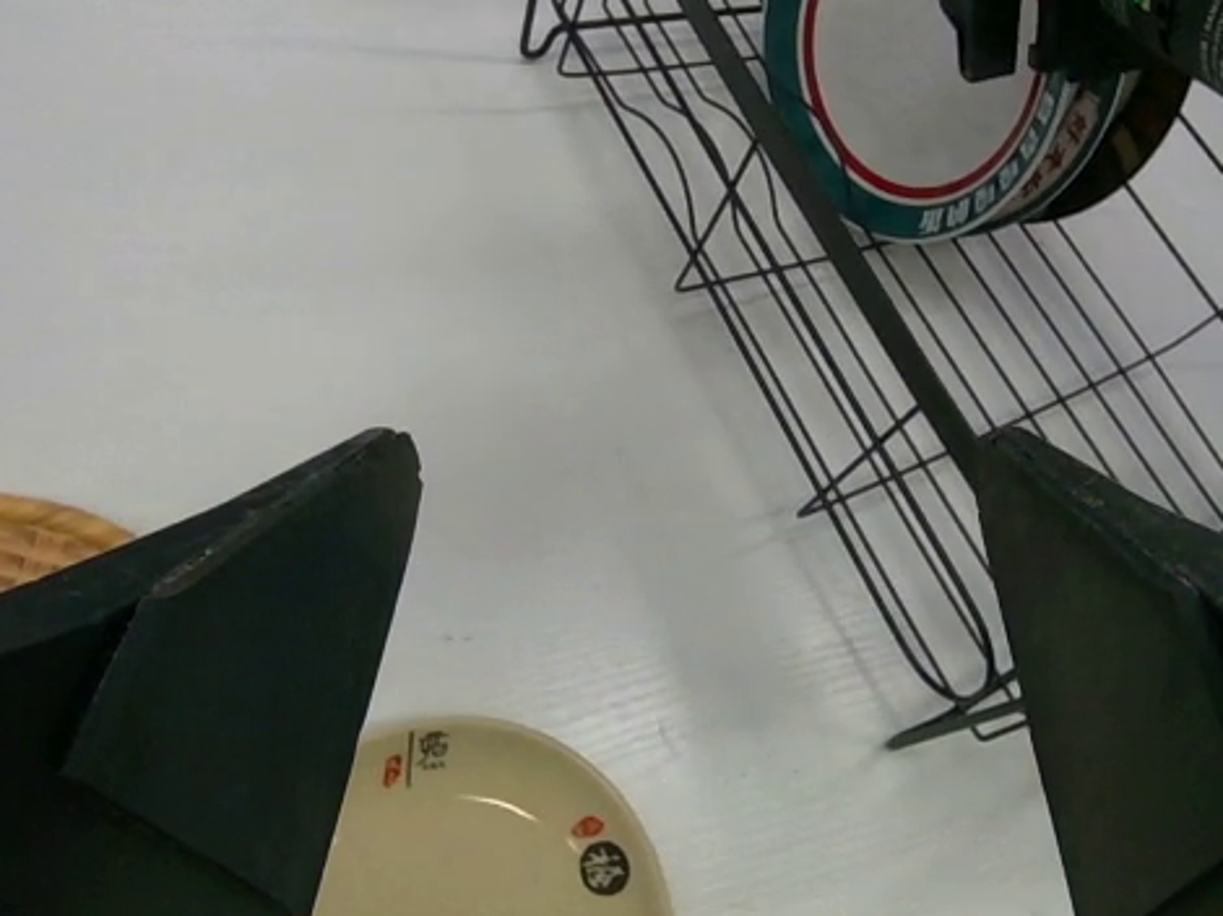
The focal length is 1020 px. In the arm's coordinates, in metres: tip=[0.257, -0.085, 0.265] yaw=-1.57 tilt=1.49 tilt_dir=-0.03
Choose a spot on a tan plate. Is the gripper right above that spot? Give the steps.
Tan plate: at (477, 828)
Going straight down, the gripper lands at: (450, 770)
Error right in the picture ≈ 0.012 m
Error up in the picture ≈ -0.018 m
Picture right, in the arm's axes = (cos(yaw), sin(yaw)) = (cos(-1.57), sin(-1.57)) = (0.001, -1.000)
Picture up, in the arm's axes = (-sin(yaw), cos(yaw)) = (1.000, 0.001)
Move = error right × picture right + error up × picture up = 0.012 × (0.001, -1.000) + (-0.018) × (1.000, 0.001) = (-0.018, -0.012) m
New position = tip + move = (0.257, -0.085) + (-0.018, -0.012) = (0.239, -0.097) m
Length of the move = √((-0.018)² + (-0.012)²) = 0.022 m
Lined up (within 0.02 m)? 0.022 ≥ 0.02, so no
